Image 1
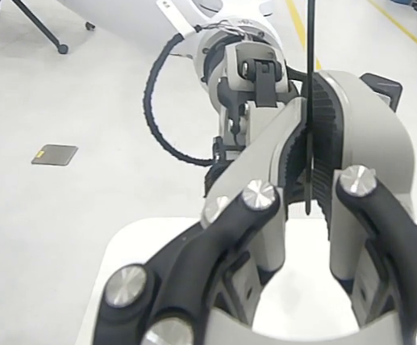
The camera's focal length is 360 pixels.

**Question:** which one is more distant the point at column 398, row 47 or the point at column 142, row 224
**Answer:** point at column 398, row 47

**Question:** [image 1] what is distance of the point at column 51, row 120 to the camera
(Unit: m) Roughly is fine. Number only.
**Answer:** 1.8

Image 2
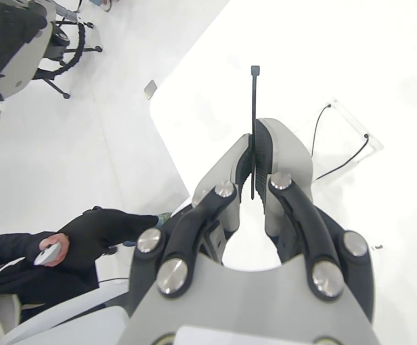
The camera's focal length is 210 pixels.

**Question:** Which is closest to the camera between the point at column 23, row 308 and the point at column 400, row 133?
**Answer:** point at column 400, row 133

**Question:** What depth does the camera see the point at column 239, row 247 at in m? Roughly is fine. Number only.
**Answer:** 0.3

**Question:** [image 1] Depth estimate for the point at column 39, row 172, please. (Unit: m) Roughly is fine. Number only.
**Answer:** 1.6

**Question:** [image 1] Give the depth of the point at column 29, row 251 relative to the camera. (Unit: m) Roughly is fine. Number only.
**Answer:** 1.3

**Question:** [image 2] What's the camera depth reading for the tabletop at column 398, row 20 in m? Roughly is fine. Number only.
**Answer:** 0.2

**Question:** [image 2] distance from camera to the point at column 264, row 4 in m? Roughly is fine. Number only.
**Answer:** 0.3

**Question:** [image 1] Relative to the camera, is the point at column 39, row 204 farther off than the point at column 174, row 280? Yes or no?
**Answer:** Yes.

